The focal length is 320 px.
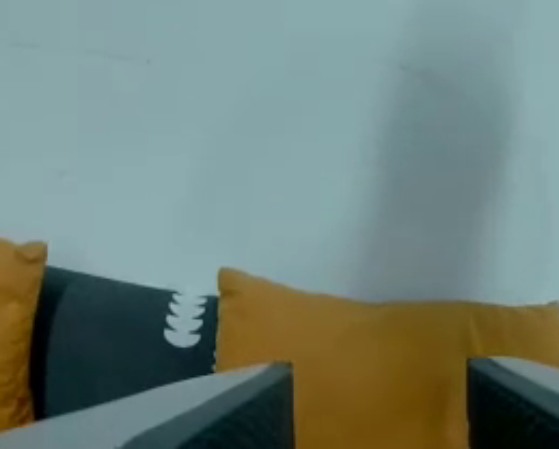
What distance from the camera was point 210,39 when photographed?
1.275ft

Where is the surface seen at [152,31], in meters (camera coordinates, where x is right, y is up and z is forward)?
(-0.174, 0.238, 0.385)

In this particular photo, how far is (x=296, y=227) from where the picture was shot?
1.461 feet

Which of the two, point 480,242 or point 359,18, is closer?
point 359,18

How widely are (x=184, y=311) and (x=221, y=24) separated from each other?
36.2 cm

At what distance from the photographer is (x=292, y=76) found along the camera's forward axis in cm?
40.0

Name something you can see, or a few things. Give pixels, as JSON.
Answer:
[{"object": "cushion", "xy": [391, 361]}]

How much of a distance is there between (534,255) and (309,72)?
0.498m

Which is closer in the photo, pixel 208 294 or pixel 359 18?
pixel 359 18

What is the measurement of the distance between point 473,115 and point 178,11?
437mm

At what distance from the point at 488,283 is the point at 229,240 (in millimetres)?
426

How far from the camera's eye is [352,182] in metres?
0.432

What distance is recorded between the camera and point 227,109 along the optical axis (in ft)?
1.343

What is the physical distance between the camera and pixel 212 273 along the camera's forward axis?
1.501 feet

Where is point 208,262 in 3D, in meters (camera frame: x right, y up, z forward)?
(-0.096, -0.050, 0.454)

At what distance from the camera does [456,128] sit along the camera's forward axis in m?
0.414

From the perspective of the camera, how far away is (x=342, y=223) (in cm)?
44.5
